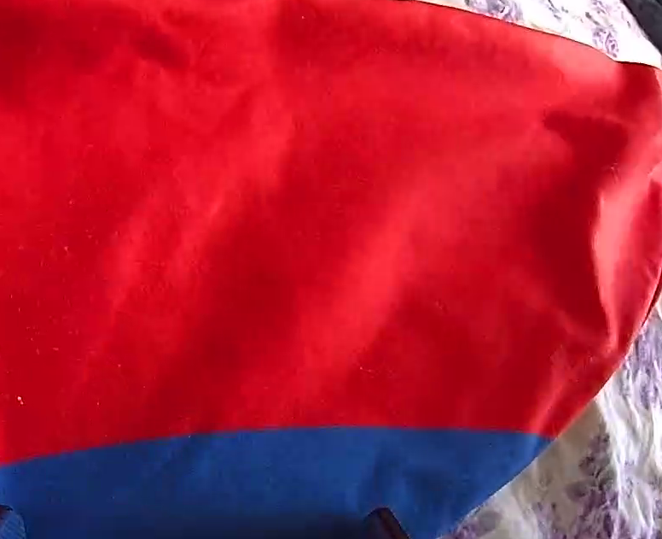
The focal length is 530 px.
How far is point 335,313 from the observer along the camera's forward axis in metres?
0.132

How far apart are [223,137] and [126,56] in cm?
3.5

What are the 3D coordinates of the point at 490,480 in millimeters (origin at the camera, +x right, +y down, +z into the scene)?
(49, 57, 139)

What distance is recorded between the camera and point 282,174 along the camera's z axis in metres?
0.139

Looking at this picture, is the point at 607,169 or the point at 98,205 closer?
the point at 98,205

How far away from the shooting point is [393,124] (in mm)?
161

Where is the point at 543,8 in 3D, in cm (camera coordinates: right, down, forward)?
(14.9, -17.5, 29.7)

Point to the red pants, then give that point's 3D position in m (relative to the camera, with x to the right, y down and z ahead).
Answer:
(111, 207), at (-0.050, -0.016, 0.114)

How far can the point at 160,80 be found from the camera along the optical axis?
130mm

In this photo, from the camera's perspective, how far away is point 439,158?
0.166 metres

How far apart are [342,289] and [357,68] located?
0.075 meters

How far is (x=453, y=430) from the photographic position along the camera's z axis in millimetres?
139

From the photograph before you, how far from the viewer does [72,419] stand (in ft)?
0.324

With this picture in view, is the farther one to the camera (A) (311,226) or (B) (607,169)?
(B) (607,169)

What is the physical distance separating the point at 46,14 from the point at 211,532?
0.139 metres

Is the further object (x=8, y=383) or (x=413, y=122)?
(x=413, y=122)

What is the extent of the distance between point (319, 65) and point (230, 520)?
0.430 feet

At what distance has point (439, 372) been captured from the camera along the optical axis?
14.4 centimetres
